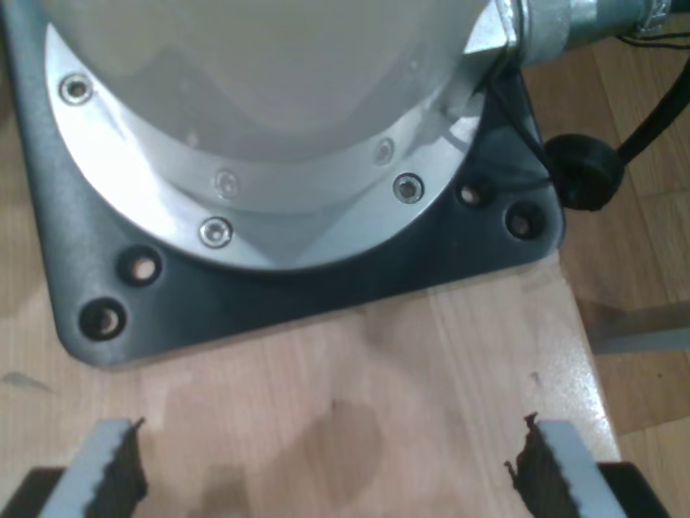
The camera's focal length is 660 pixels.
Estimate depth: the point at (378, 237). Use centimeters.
18.1 centimeters
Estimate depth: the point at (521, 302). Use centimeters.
19.9 centimeters
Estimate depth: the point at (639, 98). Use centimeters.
106.7 centimeters
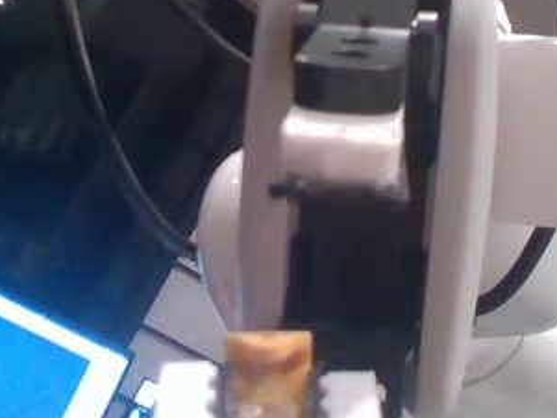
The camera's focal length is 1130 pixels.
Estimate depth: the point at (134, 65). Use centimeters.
293.4 centimeters
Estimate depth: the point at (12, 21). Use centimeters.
268.2 centimeters
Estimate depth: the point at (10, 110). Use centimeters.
270.8 centimeters
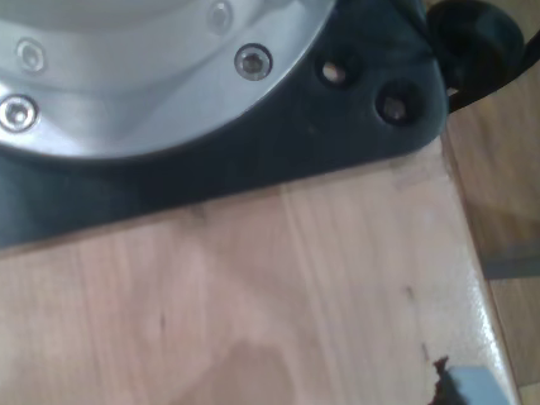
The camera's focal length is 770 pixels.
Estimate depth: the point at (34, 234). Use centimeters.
17.7 centimeters
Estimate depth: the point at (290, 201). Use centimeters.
19.1 centimeters
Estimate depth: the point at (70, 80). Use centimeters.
16.7 centimeters
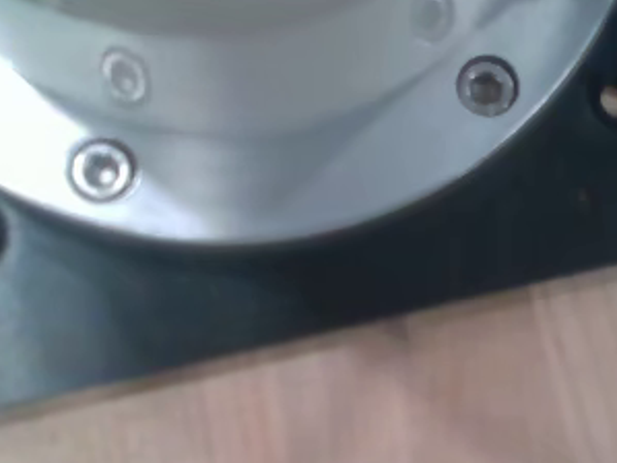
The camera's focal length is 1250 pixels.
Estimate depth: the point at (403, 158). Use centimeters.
17.6 centimeters
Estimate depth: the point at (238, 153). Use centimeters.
17.6 centimeters
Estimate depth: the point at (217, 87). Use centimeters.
16.8 centimeters
